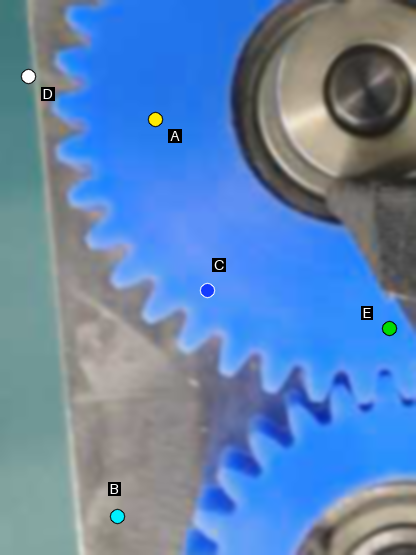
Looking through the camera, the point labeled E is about 173 mm away.
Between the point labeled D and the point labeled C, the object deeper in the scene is the point labeled D.
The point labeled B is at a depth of 215 mm.
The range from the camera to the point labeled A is 172 mm.
